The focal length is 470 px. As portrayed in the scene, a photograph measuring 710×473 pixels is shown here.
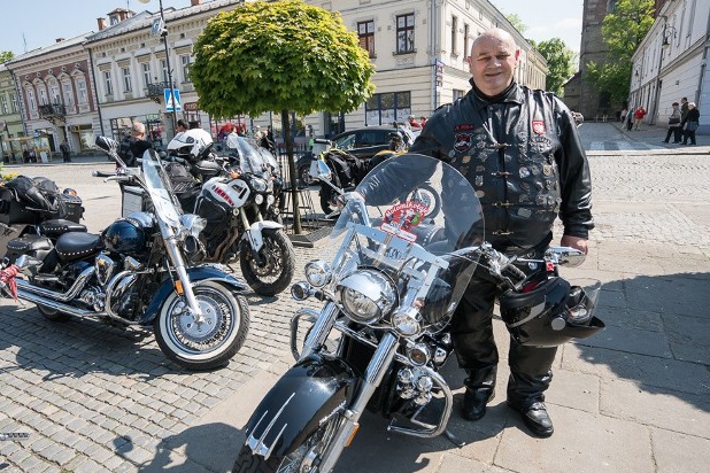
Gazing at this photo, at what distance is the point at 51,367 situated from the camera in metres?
3.39

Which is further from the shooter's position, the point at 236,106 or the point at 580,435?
the point at 236,106

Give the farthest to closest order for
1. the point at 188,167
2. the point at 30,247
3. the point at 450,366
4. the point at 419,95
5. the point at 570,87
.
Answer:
the point at 570,87, the point at 419,95, the point at 188,167, the point at 30,247, the point at 450,366

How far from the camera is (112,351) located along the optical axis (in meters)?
3.58

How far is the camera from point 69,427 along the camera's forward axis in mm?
2658

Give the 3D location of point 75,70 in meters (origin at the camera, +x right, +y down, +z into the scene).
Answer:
(-22.54, -13.36, 36.57)

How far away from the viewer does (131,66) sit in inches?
1325

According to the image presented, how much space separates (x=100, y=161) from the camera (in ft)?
102

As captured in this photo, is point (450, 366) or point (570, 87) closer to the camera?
point (450, 366)

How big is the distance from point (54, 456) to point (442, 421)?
206cm

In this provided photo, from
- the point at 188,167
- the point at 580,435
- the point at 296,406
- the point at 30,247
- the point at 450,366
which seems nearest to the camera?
the point at 296,406

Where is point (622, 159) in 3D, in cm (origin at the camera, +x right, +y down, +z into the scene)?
(826, -241, 1543)

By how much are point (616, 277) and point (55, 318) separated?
5456 mm

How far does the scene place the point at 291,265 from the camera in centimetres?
467

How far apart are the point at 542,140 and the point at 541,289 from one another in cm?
77

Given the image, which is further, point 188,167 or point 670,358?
point 188,167

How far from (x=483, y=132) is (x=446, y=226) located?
77 centimetres

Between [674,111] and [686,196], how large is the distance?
1444cm

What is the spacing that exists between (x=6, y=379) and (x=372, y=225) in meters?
3.07

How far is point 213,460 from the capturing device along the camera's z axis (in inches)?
92.3

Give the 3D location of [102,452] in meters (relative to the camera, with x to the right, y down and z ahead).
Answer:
(-1.36, 1.17, 2.43)

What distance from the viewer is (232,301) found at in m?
3.30

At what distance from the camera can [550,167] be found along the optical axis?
8.23 feet
